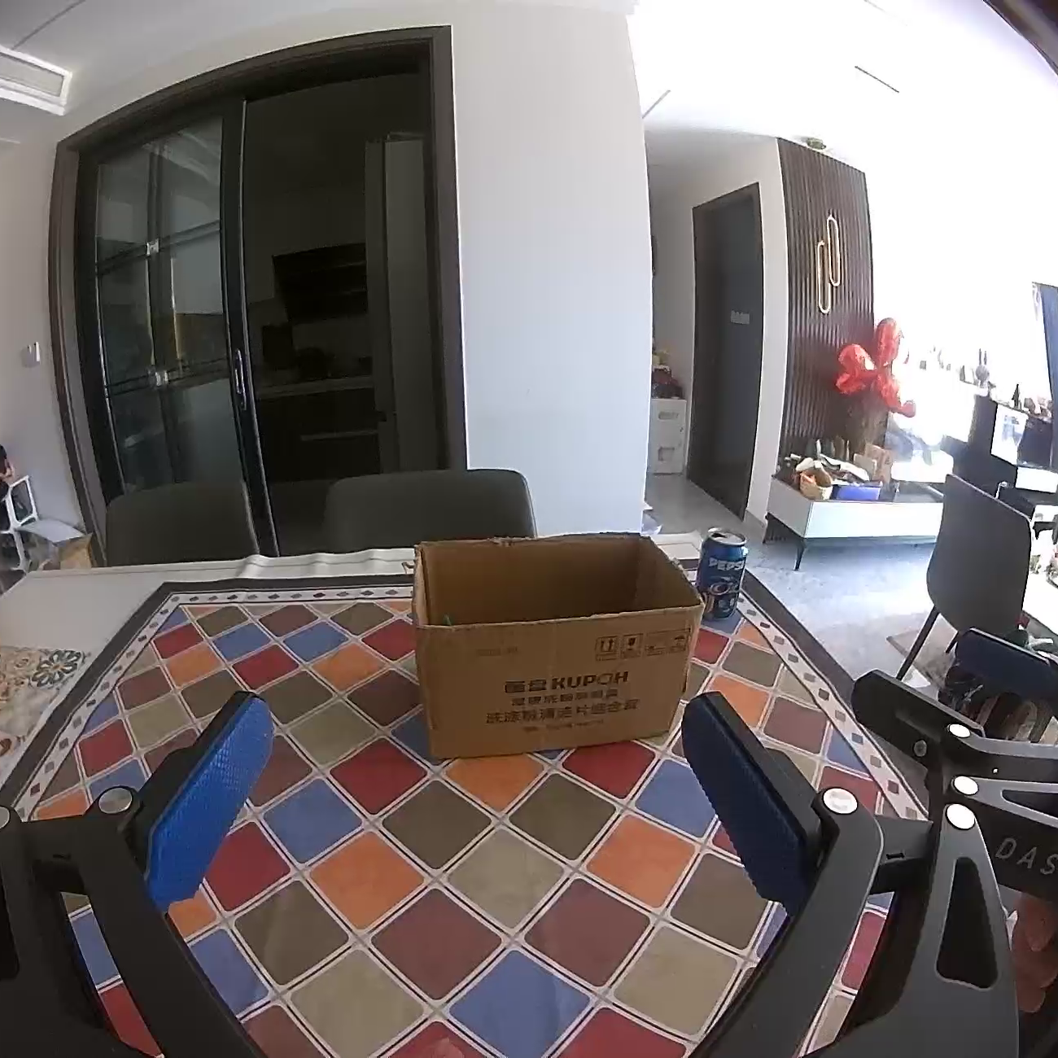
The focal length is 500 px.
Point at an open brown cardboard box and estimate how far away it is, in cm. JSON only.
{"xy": [551, 652], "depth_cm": 37.6}
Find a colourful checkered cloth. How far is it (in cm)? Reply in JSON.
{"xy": [402, 855], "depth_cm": 33.5}
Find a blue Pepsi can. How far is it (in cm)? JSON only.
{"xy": [719, 573], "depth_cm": 57.8}
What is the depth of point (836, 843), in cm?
5.5
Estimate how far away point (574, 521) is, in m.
1.671
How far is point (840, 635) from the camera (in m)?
1.690
